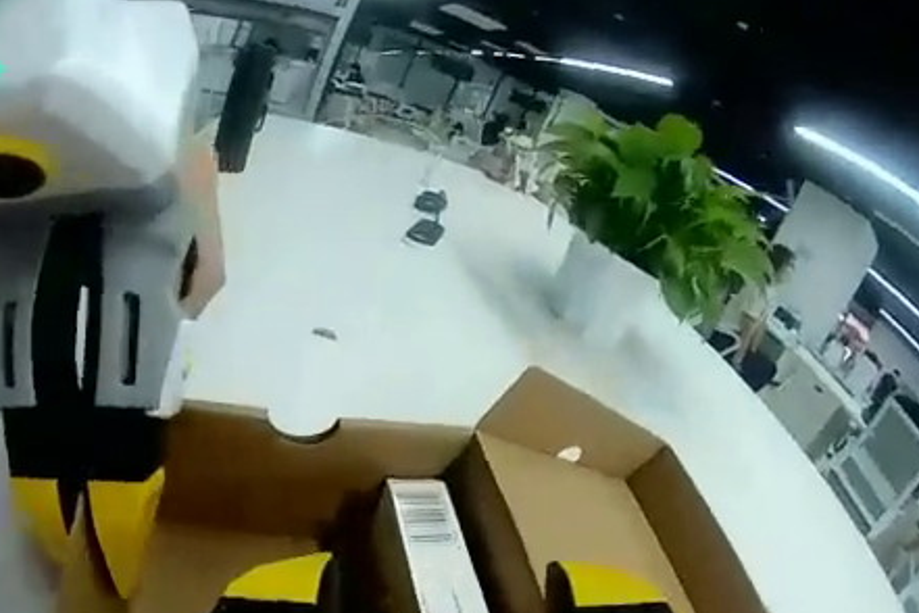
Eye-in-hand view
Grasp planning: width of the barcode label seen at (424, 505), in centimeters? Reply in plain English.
Width-wise, the barcode label seen at (424, 505) comes in at 2.4 cm.
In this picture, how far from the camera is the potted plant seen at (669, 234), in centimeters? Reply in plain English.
The estimated depth of the potted plant seen at (669, 234) from the camera is 46.1 cm.
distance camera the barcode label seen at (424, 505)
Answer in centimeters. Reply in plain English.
The camera sees the barcode label seen at (424, 505) at a depth of 18.4 cm.
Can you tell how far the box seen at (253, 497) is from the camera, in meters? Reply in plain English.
The box seen at (253, 497) is at a depth of 0.185 m.
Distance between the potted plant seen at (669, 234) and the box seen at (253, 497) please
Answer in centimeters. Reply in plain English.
Measured point to point, the potted plant seen at (669, 234) and the box seen at (253, 497) are 51.7 cm apart.
